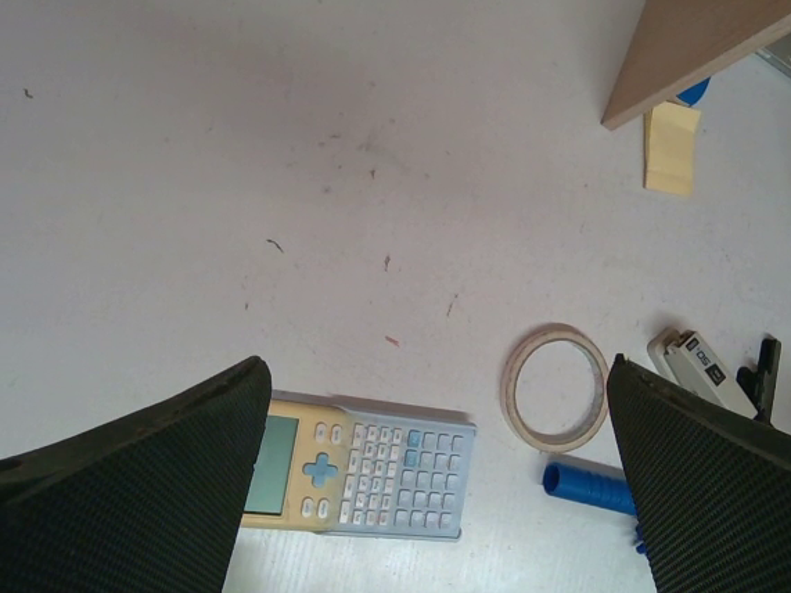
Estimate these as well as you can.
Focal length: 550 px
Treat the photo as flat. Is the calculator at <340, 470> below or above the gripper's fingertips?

below

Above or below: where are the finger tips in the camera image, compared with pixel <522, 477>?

above

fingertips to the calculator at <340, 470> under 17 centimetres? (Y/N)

N

